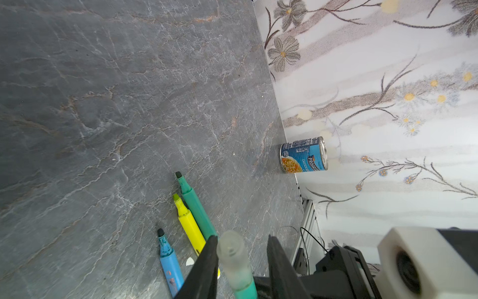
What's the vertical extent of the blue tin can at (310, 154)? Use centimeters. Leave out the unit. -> 10.9
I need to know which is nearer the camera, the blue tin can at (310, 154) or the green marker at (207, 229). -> green marker
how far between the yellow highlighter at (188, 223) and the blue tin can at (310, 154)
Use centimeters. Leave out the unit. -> 32.6
